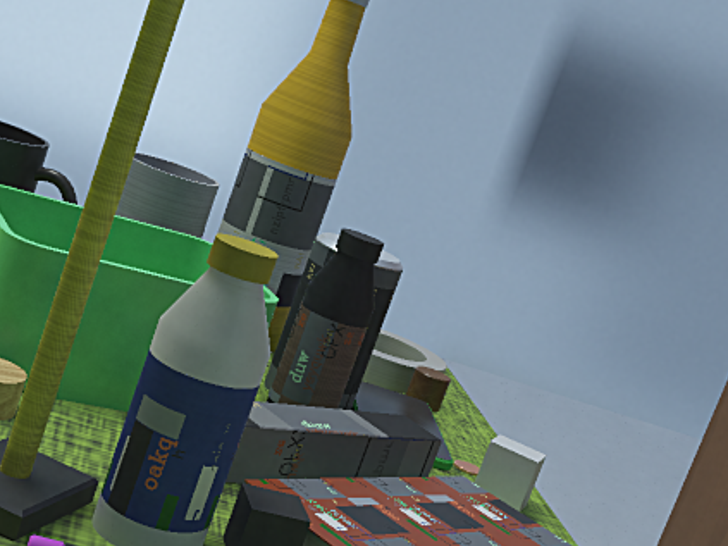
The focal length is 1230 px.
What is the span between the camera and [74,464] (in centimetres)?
64.4

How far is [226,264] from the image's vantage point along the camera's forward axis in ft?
1.825

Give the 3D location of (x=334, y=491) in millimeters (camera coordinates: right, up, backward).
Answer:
(-16, -121, -679)

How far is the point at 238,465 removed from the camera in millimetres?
691

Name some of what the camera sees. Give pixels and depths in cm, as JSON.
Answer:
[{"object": "block", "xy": [510, 471], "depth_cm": 82.0}, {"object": "bottle", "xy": [329, 326], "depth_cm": 80.3}]

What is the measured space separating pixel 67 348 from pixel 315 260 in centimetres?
32.3

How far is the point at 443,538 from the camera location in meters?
0.667

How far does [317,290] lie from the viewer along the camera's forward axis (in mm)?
807

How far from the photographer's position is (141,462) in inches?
22.09

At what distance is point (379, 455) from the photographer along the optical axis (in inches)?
29.99

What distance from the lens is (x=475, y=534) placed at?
0.691 meters

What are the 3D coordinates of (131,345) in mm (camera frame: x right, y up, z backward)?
(-138, -43, -737)
